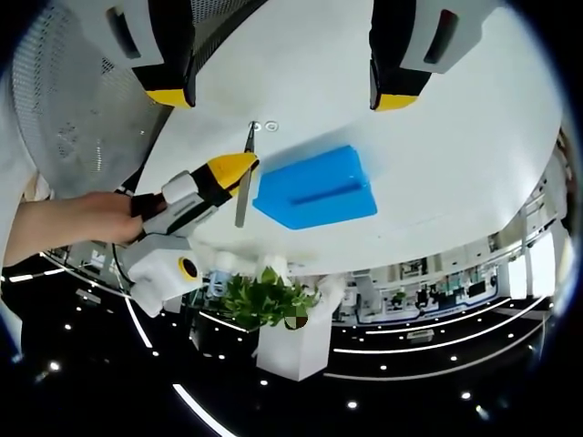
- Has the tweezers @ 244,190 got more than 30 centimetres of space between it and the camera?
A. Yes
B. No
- B
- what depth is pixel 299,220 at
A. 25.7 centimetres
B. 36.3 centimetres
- B
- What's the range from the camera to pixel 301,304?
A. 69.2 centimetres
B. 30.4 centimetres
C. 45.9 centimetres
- A
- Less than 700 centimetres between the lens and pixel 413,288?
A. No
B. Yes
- B
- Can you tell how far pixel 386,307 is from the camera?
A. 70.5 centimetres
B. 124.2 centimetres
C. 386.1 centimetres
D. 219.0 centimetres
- C
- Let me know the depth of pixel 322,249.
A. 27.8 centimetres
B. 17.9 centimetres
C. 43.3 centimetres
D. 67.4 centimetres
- D
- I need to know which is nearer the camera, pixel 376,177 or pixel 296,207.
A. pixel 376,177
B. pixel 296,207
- A
